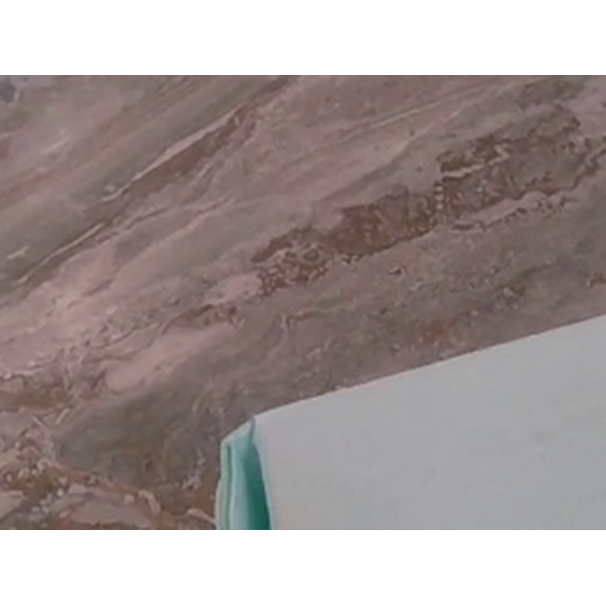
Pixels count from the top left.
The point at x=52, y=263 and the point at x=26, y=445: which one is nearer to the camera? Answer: The point at x=26, y=445.
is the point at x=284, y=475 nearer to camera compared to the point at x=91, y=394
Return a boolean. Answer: True
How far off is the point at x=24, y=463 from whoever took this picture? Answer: About 9.4 in from the camera.
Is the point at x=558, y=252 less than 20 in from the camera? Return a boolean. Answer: True
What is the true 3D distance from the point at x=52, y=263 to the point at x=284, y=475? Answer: About 9.7 in, straight-line.
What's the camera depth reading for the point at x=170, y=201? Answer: The point at x=170, y=201 sits about 12.7 in away.
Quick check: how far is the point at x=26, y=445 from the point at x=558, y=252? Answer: Somewhere around 6.1 in.
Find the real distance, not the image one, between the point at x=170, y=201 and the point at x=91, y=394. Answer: About 3.6 in apart.
